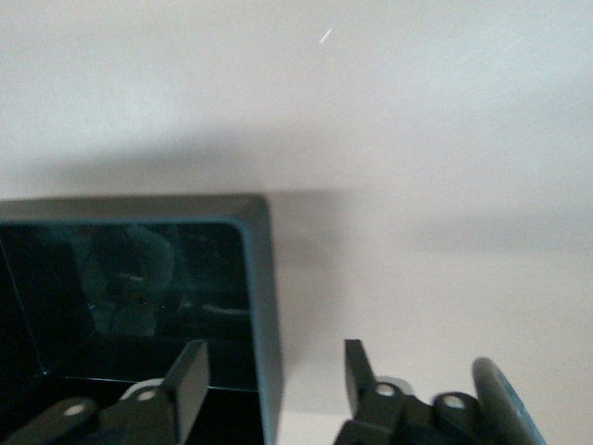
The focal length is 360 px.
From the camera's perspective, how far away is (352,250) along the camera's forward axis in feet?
1.099

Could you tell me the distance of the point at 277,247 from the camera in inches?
13.55

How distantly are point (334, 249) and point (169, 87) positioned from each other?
0.681ft

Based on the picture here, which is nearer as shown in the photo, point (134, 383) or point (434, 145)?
point (434, 145)

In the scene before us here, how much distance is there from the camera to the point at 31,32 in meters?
0.318

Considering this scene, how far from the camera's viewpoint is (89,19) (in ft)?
1.004

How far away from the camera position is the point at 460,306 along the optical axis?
0.335 metres

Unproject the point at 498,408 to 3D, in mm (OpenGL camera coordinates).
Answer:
(55, -51, -98)

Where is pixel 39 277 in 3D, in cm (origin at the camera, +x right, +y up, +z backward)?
(-26.6, -5.5, -36.4)

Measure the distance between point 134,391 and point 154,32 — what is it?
29.3 centimetres

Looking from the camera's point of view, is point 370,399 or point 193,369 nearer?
point 370,399

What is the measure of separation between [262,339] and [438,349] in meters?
0.199

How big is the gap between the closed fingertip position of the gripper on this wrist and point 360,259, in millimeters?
188

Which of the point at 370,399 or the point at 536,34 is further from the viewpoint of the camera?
the point at 536,34

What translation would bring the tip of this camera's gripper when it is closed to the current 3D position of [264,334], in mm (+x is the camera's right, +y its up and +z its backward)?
(-14, -20, -96)

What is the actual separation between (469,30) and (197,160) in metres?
0.247

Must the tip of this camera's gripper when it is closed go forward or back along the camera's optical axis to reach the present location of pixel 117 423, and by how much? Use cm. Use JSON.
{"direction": "back", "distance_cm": 6.0}

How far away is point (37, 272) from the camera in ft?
1.189

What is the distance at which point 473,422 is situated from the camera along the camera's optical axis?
95mm

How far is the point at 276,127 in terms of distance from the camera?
31.2 centimetres

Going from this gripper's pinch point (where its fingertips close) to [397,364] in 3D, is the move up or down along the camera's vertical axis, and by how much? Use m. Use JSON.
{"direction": "down", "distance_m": 0.084}

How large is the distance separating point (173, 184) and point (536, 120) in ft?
1.033

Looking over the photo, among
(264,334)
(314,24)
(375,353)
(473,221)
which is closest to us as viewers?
(264,334)

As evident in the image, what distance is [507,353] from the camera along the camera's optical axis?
1.124ft

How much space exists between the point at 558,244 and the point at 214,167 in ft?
1.014

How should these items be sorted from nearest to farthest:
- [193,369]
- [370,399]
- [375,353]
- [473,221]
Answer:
[370,399] < [193,369] < [473,221] < [375,353]

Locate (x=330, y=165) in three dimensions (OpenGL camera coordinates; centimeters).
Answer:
(2.7, 5.1, -31.4)
